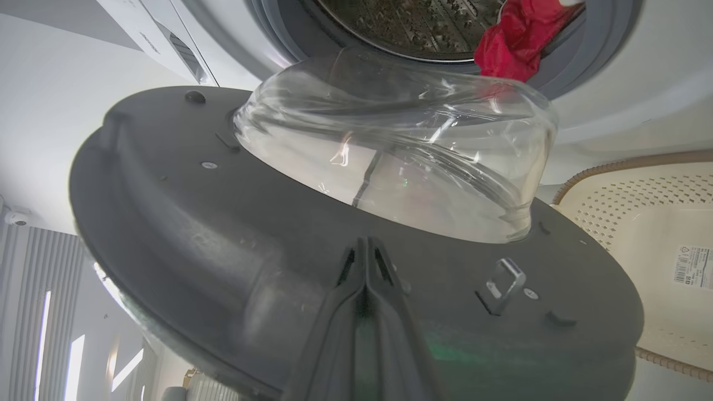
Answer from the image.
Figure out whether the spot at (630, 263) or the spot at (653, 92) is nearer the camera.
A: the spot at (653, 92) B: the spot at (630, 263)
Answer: A
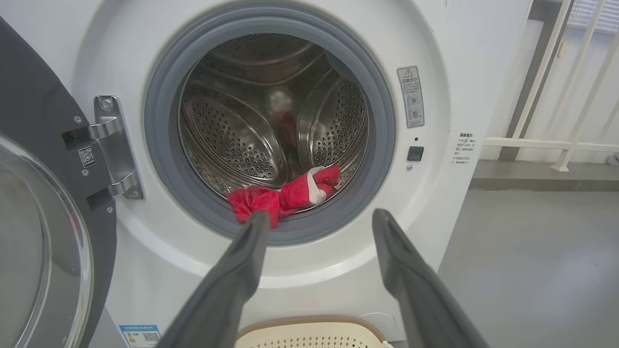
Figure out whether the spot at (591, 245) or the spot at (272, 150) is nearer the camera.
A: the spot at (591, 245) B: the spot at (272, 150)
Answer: B
